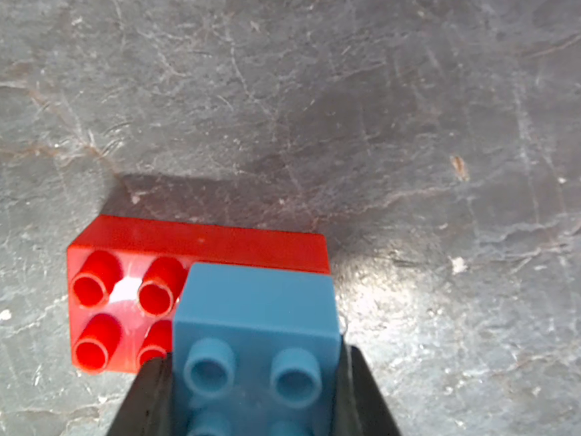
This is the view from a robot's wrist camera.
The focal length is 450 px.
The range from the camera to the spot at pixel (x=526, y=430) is 146mm.
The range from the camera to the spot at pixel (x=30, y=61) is 108mm.
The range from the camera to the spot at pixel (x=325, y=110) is 114mm.
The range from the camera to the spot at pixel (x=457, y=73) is 111mm.
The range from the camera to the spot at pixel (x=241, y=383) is 90mm.
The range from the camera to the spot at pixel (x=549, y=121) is 115mm.
